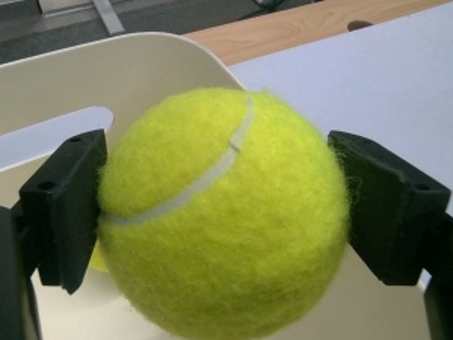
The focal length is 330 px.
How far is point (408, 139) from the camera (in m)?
0.336
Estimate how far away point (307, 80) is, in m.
0.373
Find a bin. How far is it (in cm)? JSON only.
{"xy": [64, 68], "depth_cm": 15.8}
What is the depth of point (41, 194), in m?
0.074
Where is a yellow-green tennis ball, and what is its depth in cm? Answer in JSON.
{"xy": [222, 219], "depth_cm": 7.4}
